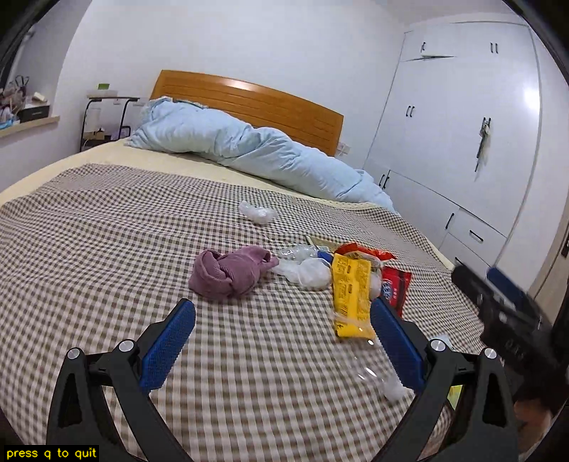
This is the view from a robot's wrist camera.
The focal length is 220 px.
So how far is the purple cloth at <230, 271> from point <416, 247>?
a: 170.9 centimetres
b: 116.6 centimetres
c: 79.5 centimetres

c

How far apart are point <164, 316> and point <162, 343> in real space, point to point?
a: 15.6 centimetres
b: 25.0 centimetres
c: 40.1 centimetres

a

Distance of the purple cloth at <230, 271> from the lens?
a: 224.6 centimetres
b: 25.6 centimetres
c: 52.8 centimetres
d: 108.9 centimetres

b

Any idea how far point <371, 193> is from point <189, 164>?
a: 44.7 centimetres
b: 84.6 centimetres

b

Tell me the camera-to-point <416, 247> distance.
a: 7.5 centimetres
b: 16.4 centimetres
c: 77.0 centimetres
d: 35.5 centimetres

c

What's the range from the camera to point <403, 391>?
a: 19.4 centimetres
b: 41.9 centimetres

a

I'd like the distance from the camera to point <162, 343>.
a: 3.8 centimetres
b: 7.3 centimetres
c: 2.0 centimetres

b

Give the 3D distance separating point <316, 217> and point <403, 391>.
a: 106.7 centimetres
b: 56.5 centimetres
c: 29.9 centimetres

b

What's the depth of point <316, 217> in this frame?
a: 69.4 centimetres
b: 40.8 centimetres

a

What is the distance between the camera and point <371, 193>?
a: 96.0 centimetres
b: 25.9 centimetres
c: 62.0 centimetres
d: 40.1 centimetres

a

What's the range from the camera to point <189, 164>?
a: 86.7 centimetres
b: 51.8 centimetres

a

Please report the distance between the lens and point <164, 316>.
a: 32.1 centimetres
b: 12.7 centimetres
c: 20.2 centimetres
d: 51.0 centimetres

c

